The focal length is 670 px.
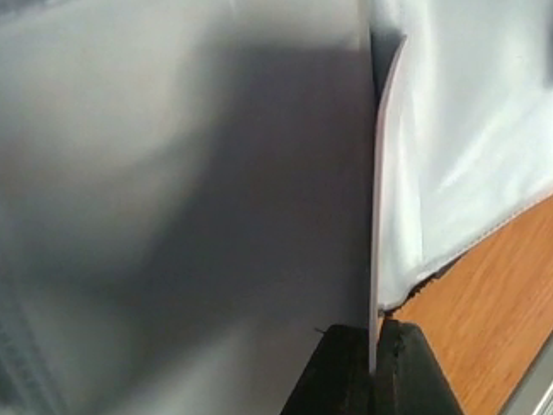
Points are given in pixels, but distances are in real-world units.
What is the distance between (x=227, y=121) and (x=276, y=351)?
5.0 cm

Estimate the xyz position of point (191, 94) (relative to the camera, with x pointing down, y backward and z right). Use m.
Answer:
(-0.015, -0.087, -0.011)

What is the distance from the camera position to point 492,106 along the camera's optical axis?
132 mm

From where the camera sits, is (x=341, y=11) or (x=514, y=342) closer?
(x=341, y=11)

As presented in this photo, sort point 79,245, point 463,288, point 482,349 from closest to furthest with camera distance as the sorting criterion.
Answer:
1. point 79,245
2. point 463,288
3. point 482,349

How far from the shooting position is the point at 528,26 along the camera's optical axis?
128 millimetres

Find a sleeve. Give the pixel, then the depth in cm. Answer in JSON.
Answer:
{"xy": [492, 11], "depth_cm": 11.9}

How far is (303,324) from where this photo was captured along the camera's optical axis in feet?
0.411

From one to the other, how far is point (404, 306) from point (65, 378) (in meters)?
0.092

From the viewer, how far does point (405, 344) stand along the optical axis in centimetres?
8.5

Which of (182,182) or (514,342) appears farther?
(514,342)

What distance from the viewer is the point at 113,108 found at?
8.1 centimetres

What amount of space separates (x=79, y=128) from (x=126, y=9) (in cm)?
1.5

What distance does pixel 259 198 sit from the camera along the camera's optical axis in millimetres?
103

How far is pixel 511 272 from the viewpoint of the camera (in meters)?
0.205

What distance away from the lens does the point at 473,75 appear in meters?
0.124

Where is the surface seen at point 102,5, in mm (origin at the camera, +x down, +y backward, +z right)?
(-22, -74, -19)

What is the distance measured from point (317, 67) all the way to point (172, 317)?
0.043 metres
